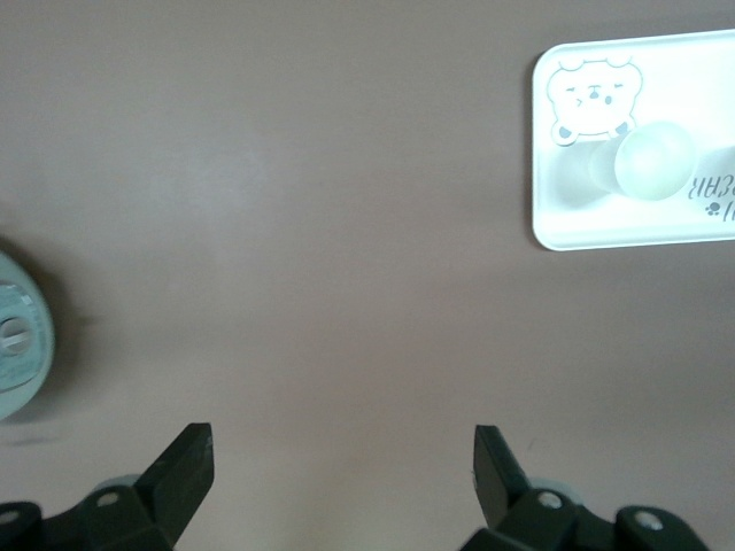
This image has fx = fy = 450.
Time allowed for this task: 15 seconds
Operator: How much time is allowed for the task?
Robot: 15 seconds
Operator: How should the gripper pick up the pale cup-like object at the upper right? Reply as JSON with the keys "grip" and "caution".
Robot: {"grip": "Close the fingers gently on opposite sides of it", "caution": "Lift it straight up and avoid squeezing hard or knocking what is under it"}
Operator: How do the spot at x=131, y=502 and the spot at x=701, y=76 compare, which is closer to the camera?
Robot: the spot at x=131, y=502
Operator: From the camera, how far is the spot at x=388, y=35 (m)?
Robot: 0.482 meters
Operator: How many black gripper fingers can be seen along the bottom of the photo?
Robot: There are two black gripper fingers.
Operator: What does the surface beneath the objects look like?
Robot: It is a plain, smooth, greyish-beige surface.
